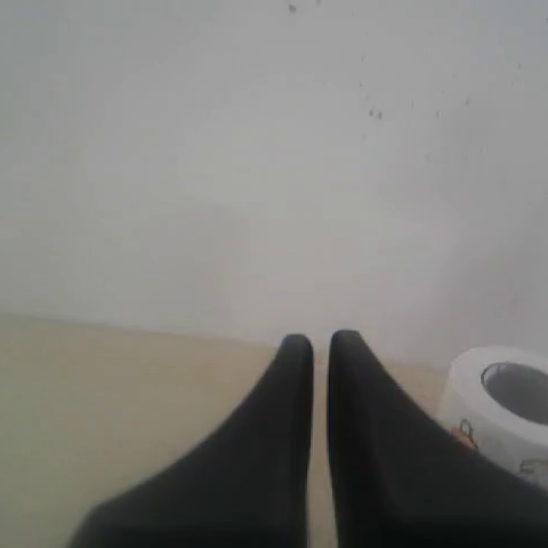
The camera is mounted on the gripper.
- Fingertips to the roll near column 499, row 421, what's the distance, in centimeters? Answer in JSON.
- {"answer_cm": 15.7}
